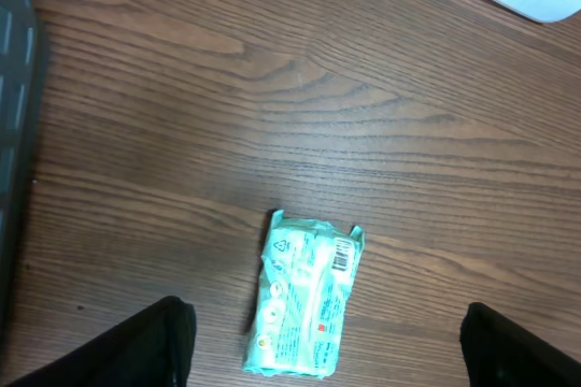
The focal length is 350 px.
**Question:** which direction should the robot hand go, and how much, to face the dark slatted basket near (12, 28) straight on
Report lengths in mm. Answer in JSON. Use signs: + is left and up.
**Answer:** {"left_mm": 160, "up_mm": 70}

**Question:** How far are you from the teal packet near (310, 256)? Measure from the fingertips. Report lengths in mm. Answer in JSON.
**Answer:** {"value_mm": 172}

**Question:** How far does the hand need to go straight ahead to be even with the dark slatted basket? Report lengths in mm. Answer in JSON.
**Answer:** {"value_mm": 125}

